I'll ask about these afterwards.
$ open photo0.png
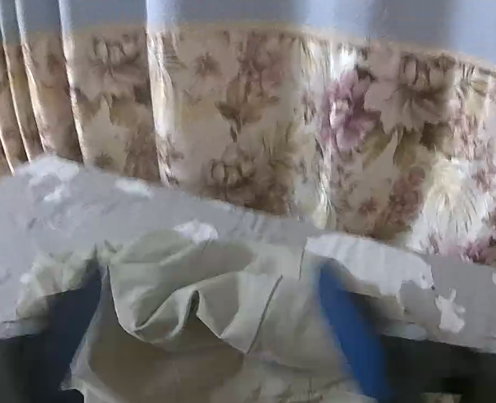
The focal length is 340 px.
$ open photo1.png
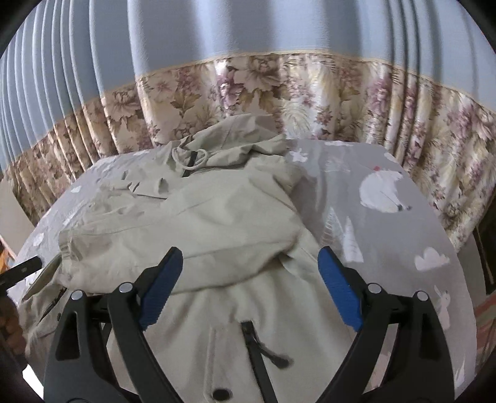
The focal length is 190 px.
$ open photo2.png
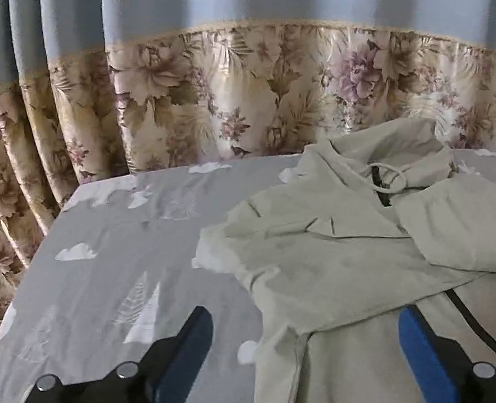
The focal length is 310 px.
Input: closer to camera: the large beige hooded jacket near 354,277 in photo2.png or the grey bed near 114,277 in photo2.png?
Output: Between the large beige hooded jacket near 354,277 in photo2.png and the grey bed near 114,277 in photo2.png, the lens is nearest to the large beige hooded jacket.
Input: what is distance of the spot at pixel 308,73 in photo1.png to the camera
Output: The camera's distance to the spot at pixel 308,73 in photo1.png comes out to 42.6cm.
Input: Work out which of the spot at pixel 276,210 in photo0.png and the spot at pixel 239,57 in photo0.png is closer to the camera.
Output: Looking at the spot at pixel 276,210 in photo0.png and the spot at pixel 239,57 in photo0.png, the camera sits closer to the spot at pixel 239,57 in photo0.png.
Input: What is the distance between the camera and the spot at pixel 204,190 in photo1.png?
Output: The camera's distance to the spot at pixel 204,190 in photo1.png comes out to 26.4cm.
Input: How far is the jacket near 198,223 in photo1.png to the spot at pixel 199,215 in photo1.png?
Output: In the real scene, the jacket near 198,223 in photo1.png and the spot at pixel 199,215 in photo1.png are separated by 1.2cm, point to point.
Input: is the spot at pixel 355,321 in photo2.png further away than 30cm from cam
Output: no
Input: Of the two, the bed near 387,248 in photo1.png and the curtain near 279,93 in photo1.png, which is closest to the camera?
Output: Looking at the bed near 387,248 in photo1.png and the curtain near 279,93 in photo1.png, what sits nearer the lens is the bed.
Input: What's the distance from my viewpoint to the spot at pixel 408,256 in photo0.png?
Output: The spot at pixel 408,256 in photo0.png lies at roughly 40.7cm from the camera.
